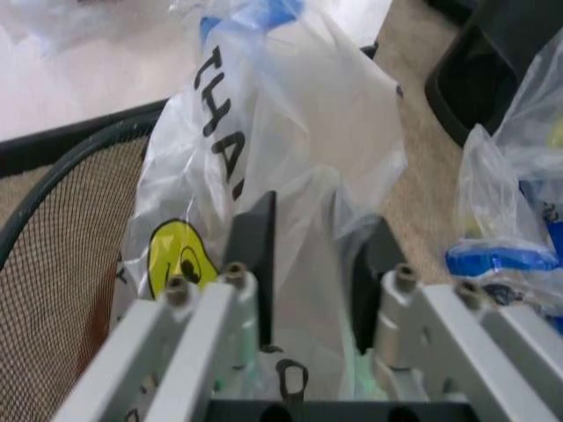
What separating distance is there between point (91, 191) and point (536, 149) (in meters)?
0.816

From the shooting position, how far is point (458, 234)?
567mm

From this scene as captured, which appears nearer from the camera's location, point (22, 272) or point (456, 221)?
point (22, 272)

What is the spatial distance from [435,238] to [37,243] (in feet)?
2.256

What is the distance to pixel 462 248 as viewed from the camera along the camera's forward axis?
527 millimetres

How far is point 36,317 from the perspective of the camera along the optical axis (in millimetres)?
375

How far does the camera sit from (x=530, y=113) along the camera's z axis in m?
0.576

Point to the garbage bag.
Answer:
(291,141)

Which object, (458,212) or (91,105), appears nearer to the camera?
(91,105)

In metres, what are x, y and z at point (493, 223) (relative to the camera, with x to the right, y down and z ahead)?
(0.419, 0.016, 0.555)

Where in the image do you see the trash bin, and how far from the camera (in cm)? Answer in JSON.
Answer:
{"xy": [62, 245], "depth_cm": 41.5}

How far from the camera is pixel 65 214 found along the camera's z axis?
433 mm

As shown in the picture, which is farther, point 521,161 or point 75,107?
point 521,161

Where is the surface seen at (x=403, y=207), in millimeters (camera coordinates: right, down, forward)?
(258, -8, 595)

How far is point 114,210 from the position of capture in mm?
462

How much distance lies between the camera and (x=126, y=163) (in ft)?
1.624

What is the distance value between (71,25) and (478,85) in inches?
29.09

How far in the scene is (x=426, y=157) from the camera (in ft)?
2.192

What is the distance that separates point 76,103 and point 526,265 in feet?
2.444
